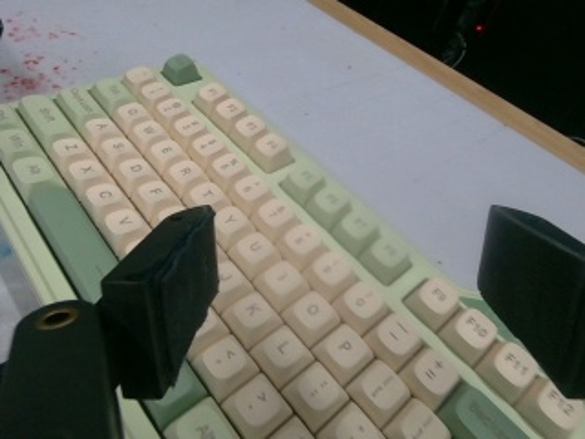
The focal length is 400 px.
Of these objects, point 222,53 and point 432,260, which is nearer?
point 432,260

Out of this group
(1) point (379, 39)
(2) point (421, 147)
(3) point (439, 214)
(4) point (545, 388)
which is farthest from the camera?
(1) point (379, 39)

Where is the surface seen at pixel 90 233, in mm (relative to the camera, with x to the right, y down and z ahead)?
(-83, 6, 170)

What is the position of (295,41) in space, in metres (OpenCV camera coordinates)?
(0.004, -0.180, 0.400)

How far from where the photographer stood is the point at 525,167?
0.32 m

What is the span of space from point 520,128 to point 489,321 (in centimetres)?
29.9

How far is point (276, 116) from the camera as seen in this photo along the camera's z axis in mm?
304

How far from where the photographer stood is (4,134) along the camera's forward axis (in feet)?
0.65

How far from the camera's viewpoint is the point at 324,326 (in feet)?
0.51

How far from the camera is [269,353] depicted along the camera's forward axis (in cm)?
14.4

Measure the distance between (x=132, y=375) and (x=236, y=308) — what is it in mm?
84

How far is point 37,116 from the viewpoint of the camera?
8.29 inches

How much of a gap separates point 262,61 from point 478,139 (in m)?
0.20

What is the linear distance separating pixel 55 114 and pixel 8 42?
0.472ft

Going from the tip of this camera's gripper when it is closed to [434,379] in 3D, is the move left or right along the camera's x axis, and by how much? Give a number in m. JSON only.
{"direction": "right", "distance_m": 0.036}

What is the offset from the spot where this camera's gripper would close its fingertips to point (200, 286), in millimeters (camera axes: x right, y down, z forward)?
(-36, 8, -25)

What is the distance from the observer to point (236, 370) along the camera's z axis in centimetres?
13.8

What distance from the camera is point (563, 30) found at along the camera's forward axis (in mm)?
1337

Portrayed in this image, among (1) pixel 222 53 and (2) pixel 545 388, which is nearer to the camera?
(2) pixel 545 388

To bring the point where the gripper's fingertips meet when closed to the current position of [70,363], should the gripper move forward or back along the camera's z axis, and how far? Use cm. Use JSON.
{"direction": "back", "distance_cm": 5.5}

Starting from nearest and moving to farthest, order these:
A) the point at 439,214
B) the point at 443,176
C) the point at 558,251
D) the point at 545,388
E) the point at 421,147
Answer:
the point at 558,251 < the point at 545,388 < the point at 439,214 < the point at 443,176 < the point at 421,147

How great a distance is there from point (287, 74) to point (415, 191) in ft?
0.53

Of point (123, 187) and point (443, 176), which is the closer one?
point (123, 187)

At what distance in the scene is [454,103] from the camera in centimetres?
37.0

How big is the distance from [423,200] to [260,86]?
162mm

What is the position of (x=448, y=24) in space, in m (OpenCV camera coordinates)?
(0.672, -0.836, 1.656)

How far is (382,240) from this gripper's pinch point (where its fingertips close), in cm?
7.2
